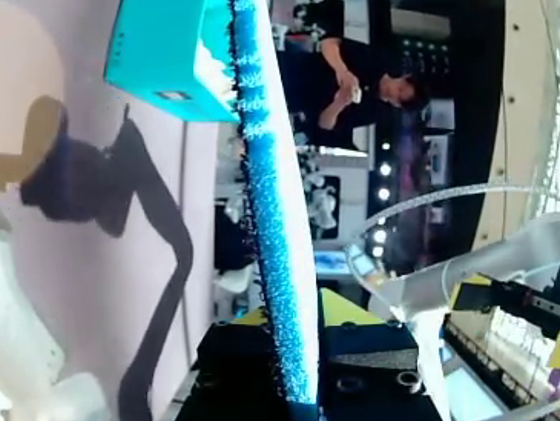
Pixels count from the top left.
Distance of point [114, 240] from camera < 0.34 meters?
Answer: No.
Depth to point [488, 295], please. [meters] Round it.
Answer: 0.20 meters.
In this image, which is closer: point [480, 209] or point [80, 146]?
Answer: Point [80, 146].
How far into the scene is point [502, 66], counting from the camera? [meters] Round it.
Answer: 4.63 meters.
